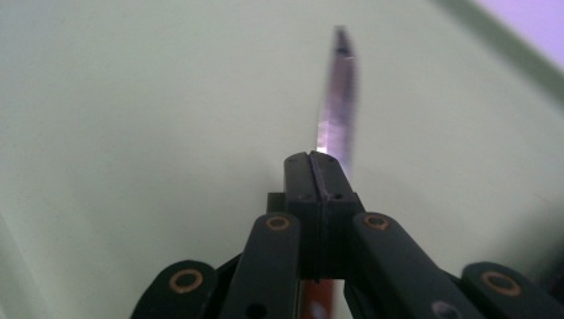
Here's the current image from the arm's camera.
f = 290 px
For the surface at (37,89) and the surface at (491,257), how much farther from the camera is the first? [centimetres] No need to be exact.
3 cm

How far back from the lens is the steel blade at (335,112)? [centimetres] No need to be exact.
15 cm

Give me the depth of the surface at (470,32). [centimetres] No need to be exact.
15 cm

